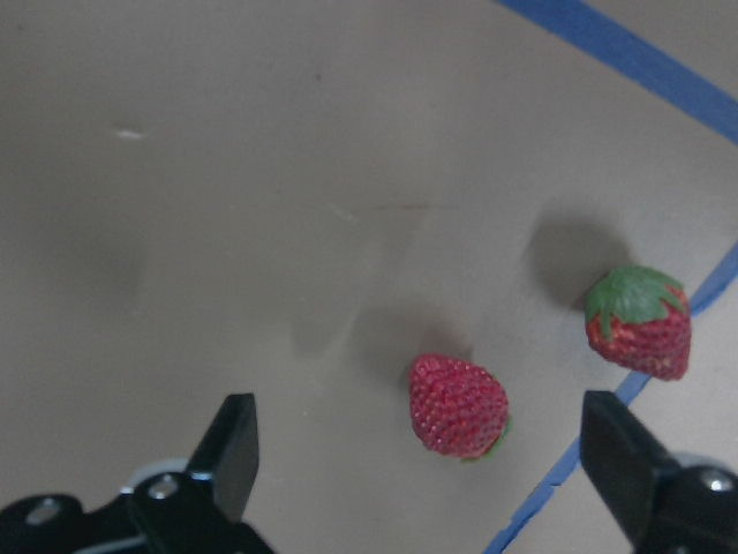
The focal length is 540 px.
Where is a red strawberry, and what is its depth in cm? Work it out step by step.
Location: (639, 326)
Endpoints: (638, 267), (638, 371)
Size in the image = 371 - 267 = 104 px
True size ≈ 3.2 cm
Depth = focal length * true size / size in the image = 540 * 3.2 / 104 = 16.6 cm
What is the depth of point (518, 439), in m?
0.211
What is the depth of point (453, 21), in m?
0.138
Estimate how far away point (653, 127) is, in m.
0.158
